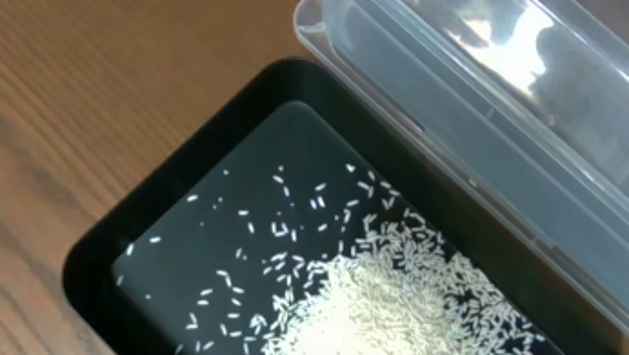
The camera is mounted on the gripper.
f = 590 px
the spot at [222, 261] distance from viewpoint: 0.340 m.
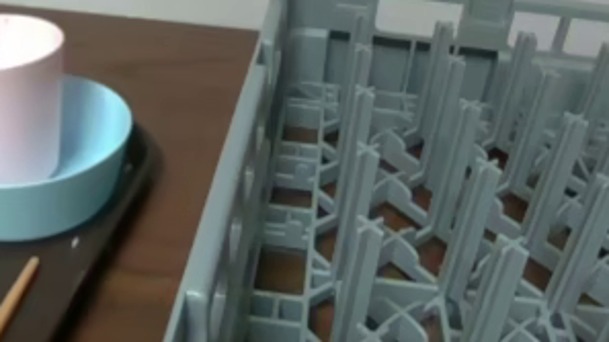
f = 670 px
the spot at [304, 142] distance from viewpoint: 0.443 m.
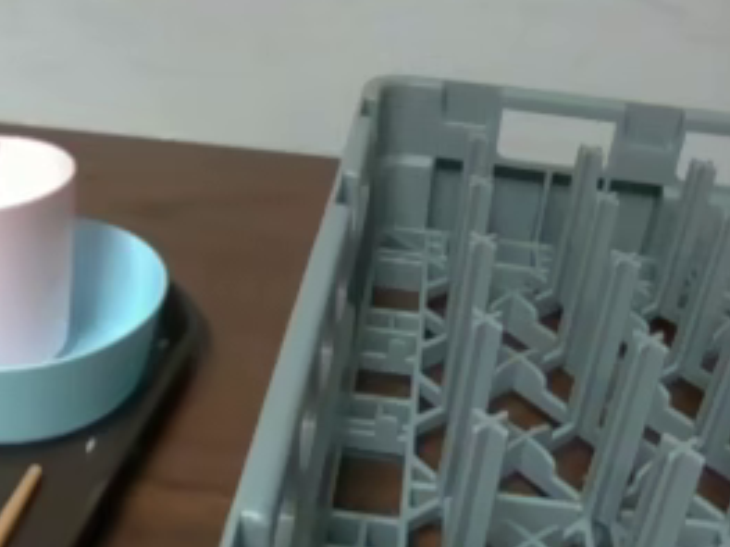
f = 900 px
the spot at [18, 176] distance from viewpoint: 0.362 m.
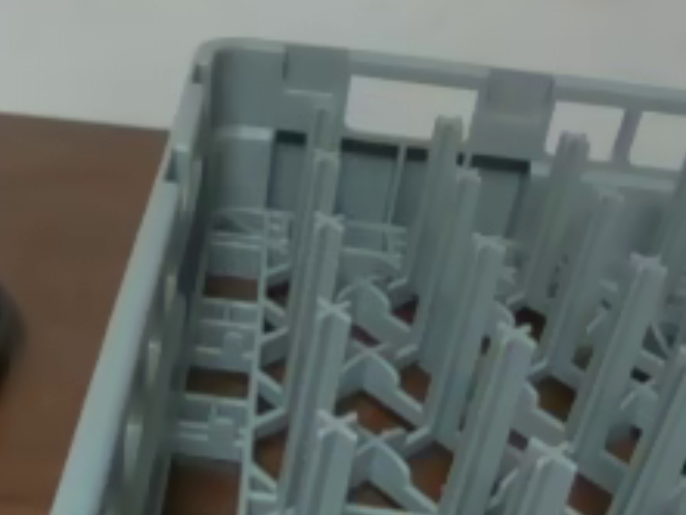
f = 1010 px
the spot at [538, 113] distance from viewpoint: 0.485 m.
